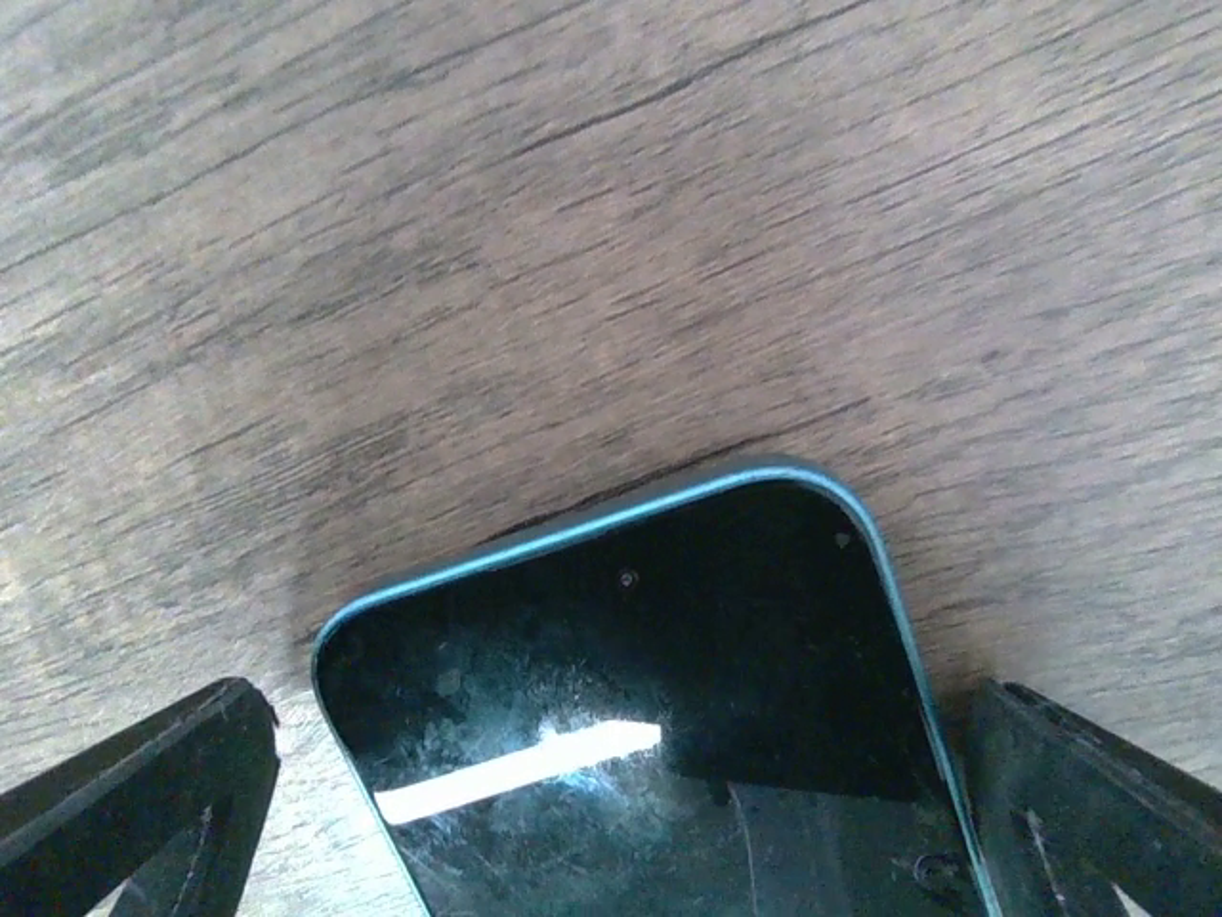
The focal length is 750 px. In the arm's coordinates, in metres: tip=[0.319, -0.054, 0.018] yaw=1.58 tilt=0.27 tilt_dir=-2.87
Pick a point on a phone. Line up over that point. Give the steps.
Phone: at (655, 705)
Spot straight below the gripper: (619, 727)
Error right in the picture ≈ 0.005 m
Error up in the picture ≈ 0.004 m
Picture right, in the arm's axes = (cos(yaw), sin(yaw)) = (cos(1.58), sin(1.58)) = (-0.009, 1.000)
Picture up, in the arm's axes = (-sin(yaw), cos(yaw)) = (-1.000, -0.009)
Move = error right × picture right + error up × picture up = 0.005 × (-0.009, 1.000) + 0.004 × (-1.000, -0.009) = (-0.004, 0.005) m
Target = tip + move = (0.319, -0.054) + (-0.004, 0.005) = (0.315, -0.049) m
Length of the move = √((-0.004)² + 0.005²) = 0.006 m
Lined up to begin with (within 0.02 m)? 0.006 < 0.02, so yes
